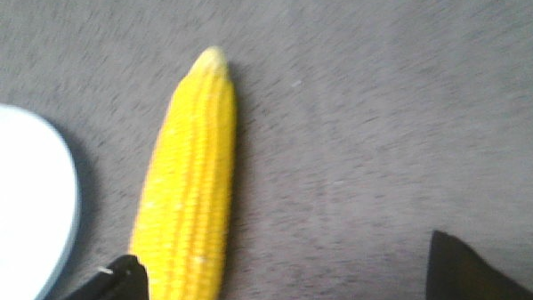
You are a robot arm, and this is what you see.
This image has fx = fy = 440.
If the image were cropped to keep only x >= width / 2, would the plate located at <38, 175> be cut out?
Yes.

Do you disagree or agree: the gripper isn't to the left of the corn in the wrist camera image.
Agree.

